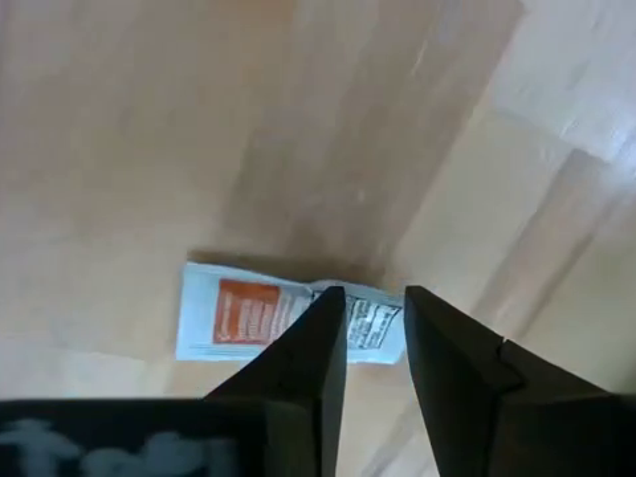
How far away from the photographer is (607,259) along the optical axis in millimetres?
122

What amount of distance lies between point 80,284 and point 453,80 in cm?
9.8

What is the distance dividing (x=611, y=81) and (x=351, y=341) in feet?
0.297

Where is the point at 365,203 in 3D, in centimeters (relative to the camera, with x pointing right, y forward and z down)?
(1.1, 10.4, -0.8)

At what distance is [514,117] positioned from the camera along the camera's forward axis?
0.317ft

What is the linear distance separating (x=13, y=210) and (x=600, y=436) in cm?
10.9

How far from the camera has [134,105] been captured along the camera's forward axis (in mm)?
87

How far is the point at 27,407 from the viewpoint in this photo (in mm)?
36

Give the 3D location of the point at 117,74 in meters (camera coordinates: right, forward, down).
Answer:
(-0.038, 0.084, -0.031)

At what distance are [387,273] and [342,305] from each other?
2.6 centimetres

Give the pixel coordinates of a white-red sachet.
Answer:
[280,318]

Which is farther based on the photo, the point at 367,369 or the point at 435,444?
the point at 367,369

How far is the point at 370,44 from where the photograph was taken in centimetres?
8.6

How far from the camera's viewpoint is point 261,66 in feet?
0.281

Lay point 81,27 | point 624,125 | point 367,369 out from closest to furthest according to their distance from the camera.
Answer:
point 81,27 → point 624,125 → point 367,369

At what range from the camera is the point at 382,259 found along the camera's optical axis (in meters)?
0.112

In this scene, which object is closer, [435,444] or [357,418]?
[435,444]

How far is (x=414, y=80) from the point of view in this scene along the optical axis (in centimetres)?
9.0
